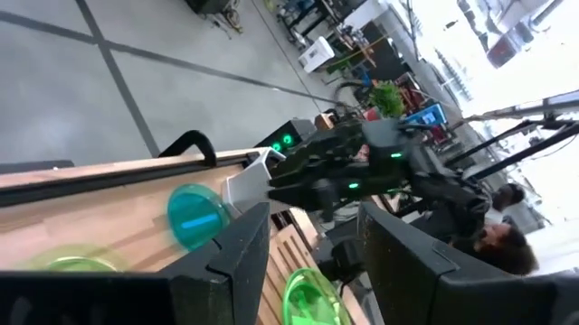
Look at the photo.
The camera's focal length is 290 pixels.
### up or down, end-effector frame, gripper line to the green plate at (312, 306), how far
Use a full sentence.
To line the gripper up with the green plate at (312, 306) in its own frame, it must move 0.292 meters down.

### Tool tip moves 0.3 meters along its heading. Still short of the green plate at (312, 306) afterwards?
No.

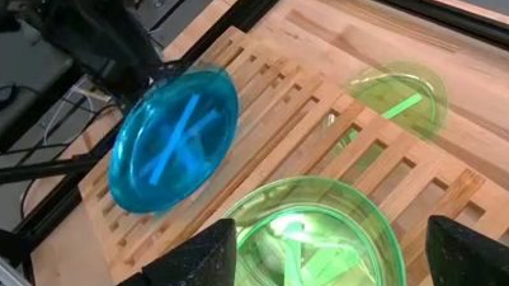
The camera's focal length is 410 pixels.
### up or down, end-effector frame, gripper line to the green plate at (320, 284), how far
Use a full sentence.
To line the gripper up with the green plate at (320, 284) in its own frame, it must move 0.108 meters down.

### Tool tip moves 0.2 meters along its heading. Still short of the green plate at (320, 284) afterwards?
No.

